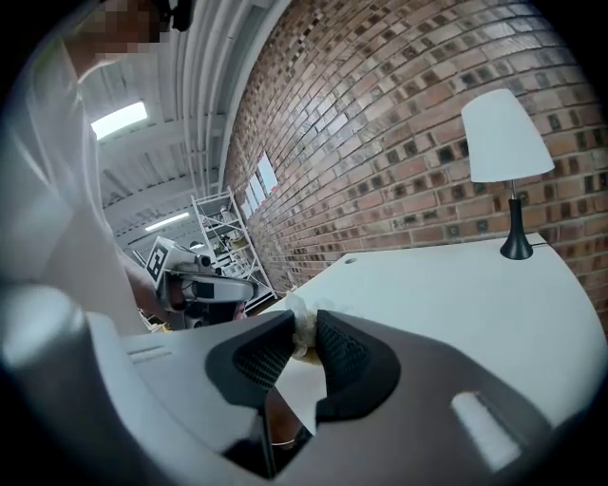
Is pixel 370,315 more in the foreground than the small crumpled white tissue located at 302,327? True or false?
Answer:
False
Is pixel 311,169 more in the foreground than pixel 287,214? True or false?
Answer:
True
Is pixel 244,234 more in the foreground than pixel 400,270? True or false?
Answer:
False
